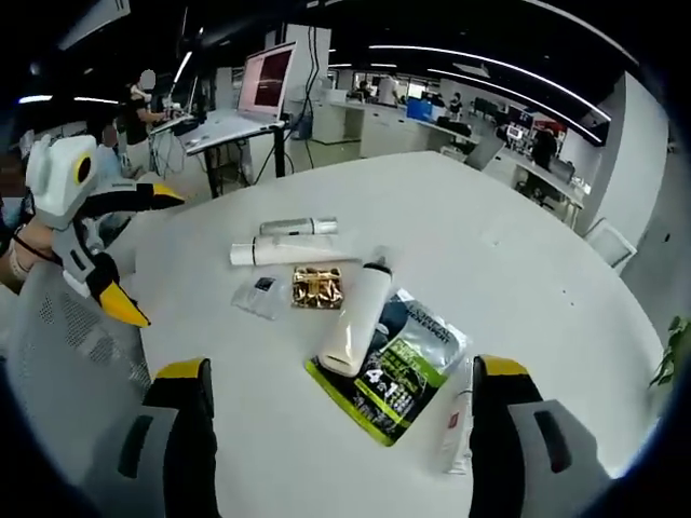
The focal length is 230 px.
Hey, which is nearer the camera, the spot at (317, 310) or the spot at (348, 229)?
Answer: The spot at (317, 310).
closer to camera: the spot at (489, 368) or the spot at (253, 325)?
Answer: The spot at (489, 368).
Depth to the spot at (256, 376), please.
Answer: 19.5cm.
